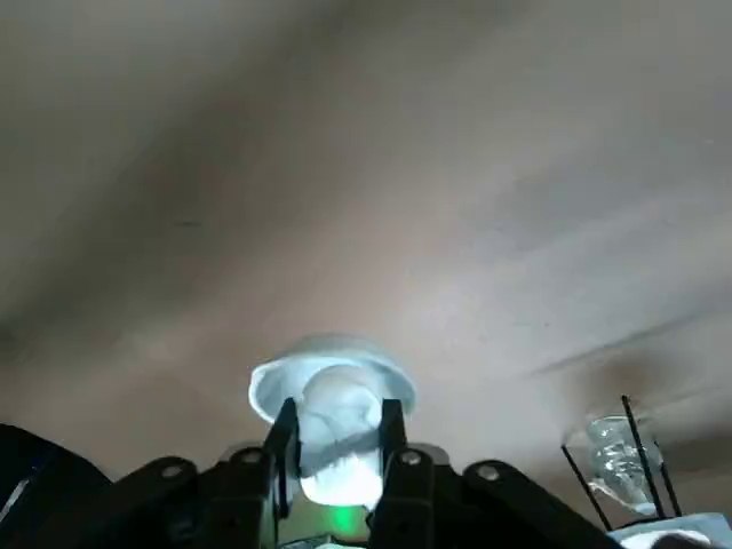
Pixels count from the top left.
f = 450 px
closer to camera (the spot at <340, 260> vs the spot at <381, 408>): the spot at <381, 408>
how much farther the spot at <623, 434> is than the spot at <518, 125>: 179 mm
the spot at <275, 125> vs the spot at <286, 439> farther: the spot at <275, 125>
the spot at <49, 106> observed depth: 332 mm
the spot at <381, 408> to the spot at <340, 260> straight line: 265 mm
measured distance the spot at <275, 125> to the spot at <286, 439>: 265 mm
